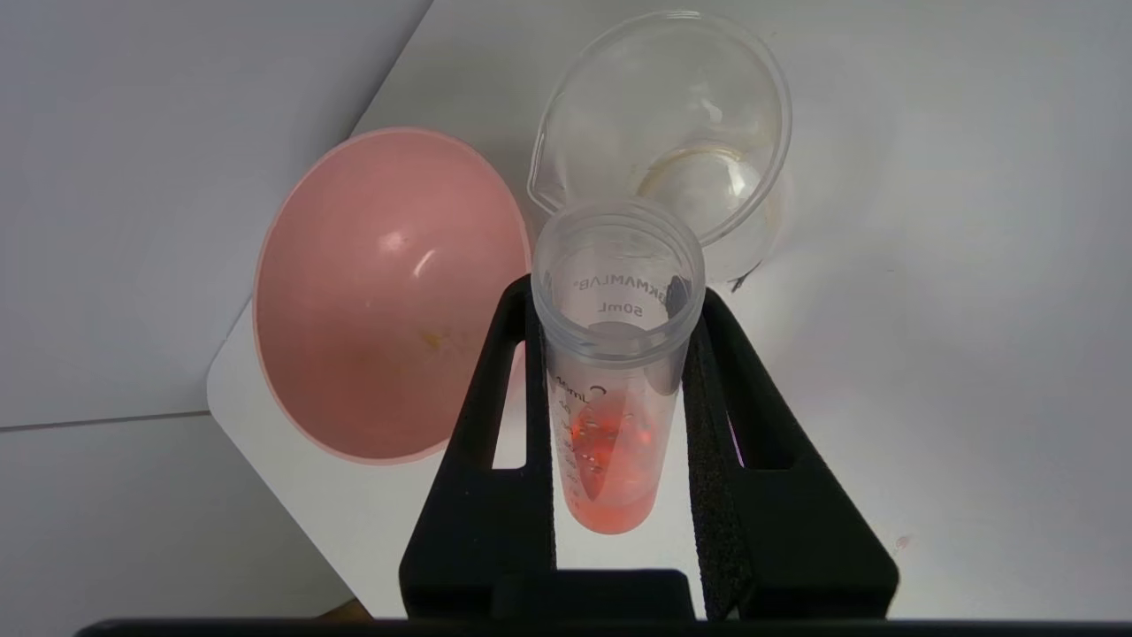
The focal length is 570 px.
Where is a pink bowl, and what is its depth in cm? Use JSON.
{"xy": [394, 255], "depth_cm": 31.4}
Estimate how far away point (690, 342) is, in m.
0.110
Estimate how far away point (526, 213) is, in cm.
31.6
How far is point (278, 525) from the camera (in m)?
0.579
